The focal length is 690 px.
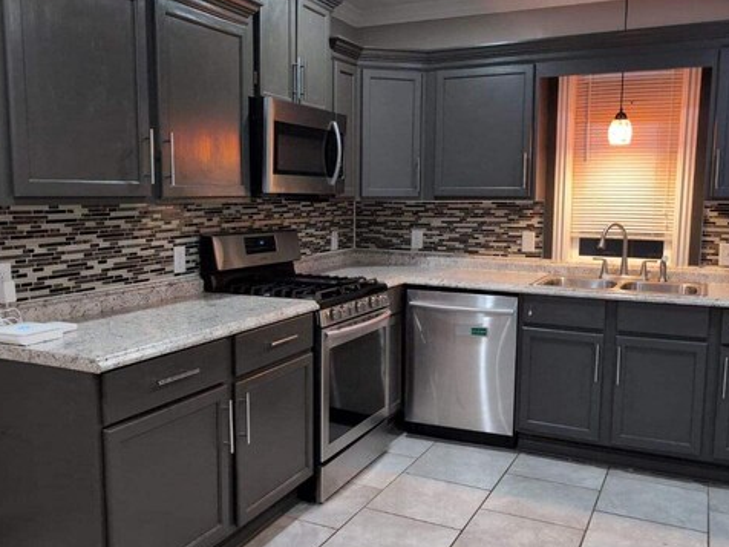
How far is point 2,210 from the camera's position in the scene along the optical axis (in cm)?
226

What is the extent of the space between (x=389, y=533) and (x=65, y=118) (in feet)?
6.39

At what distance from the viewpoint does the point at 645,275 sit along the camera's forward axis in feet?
12.5

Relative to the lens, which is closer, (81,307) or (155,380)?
(155,380)

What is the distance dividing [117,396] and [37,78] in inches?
37.4

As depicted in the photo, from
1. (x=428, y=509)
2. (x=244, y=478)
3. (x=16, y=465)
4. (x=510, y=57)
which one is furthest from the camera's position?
(x=510, y=57)

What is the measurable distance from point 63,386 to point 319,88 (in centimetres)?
205

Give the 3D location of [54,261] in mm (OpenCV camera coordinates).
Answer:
(-1117, -44, 2455)

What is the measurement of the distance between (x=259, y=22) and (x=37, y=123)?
1.23m

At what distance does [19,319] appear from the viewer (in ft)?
7.49

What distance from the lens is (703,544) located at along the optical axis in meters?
2.73

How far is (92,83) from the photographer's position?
7.10ft

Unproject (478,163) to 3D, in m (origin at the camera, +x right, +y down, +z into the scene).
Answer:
(0.65, -0.63, 3.93)

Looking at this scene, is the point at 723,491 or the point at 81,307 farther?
the point at 723,491

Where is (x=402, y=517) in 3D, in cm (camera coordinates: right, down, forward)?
(16, 102, 291)

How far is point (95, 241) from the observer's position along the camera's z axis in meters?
2.63

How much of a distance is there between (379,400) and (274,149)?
1398 millimetres

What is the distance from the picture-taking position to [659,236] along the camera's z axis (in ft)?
12.7

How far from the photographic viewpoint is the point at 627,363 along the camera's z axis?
11.1 feet

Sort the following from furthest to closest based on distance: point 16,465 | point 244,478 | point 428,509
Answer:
point 428,509, point 244,478, point 16,465

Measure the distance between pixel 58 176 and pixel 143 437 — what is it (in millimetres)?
824

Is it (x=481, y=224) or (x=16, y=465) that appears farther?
(x=481, y=224)

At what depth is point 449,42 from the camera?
13.9 ft
